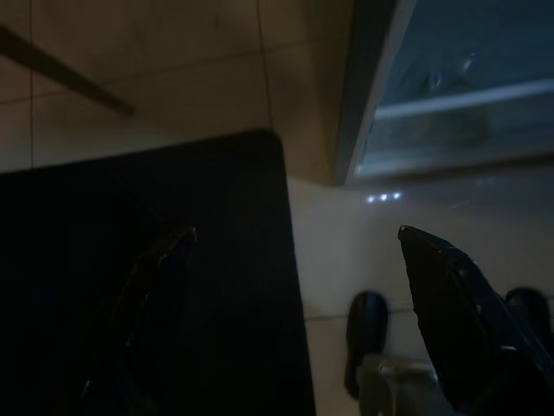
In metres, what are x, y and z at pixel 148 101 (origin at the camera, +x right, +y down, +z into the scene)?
(-0.304, -0.246, 0.810)

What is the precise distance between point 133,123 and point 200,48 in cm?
23.2

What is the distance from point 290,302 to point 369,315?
14.4 cm

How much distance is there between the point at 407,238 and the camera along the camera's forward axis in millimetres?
106

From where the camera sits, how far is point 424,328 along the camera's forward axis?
0.091 m

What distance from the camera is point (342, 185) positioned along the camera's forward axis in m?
0.667

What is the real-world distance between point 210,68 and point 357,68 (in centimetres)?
63.2

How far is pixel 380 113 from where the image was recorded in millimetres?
403

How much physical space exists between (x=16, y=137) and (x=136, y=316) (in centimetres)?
98.7

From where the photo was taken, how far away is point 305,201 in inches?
26.81

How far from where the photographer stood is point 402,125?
432 mm

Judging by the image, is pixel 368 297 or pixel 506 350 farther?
pixel 368 297

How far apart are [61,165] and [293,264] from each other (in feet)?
1.946

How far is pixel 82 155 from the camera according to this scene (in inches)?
31.90

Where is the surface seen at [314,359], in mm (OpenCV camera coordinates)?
(66, 278, 638)

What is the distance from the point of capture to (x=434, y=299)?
0.086 m

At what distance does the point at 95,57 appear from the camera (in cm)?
83.8

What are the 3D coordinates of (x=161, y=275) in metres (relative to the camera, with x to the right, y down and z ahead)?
(-0.028, 0.016, 0.082)

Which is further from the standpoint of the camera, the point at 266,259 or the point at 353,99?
the point at 266,259

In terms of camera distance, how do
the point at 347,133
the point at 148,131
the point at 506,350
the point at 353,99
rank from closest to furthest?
the point at 506,350
the point at 353,99
the point at 347,133
the point at 148,131

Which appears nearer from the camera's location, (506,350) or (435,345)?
(506,350)

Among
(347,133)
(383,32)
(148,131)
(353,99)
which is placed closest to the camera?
(383,32)

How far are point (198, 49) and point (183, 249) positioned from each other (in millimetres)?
817
